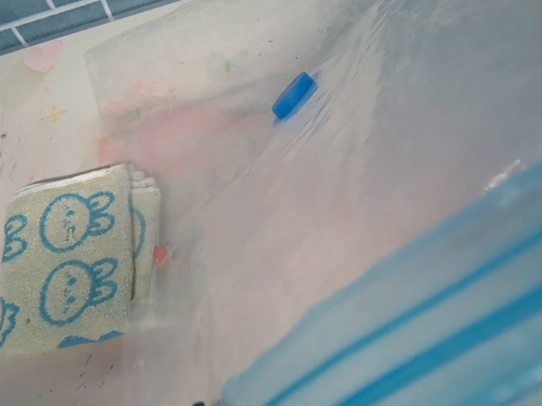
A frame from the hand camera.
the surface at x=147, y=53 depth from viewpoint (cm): 35.7
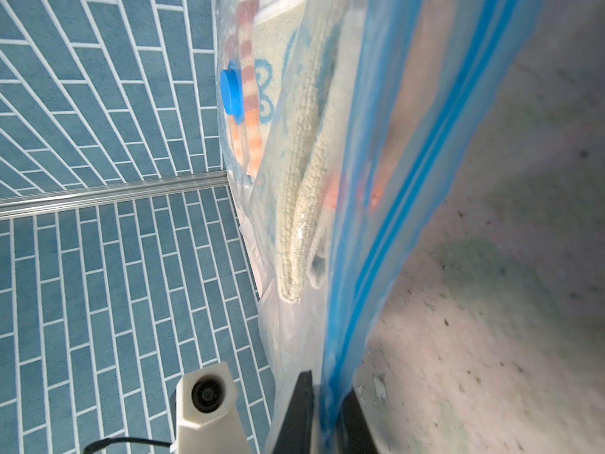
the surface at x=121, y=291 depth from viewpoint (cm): 64.9
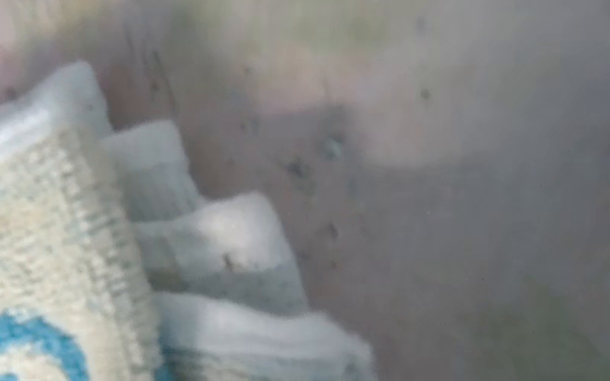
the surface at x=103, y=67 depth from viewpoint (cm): 8.3
